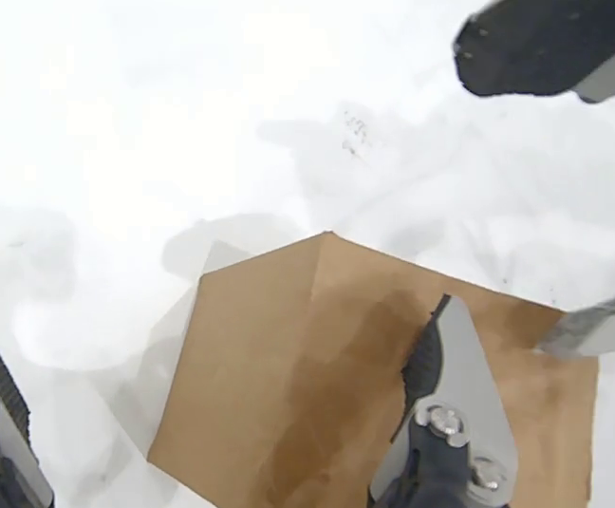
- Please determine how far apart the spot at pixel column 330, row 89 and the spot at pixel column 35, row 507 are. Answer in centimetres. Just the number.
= 24.4
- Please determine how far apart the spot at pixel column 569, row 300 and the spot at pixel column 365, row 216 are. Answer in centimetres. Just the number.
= 19.5
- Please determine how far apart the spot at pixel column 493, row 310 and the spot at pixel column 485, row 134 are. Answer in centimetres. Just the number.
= 23.1
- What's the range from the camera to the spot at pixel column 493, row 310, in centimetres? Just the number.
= 14.0
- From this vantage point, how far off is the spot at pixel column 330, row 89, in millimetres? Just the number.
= 262
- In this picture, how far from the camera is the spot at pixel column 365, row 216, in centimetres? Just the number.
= 25.8
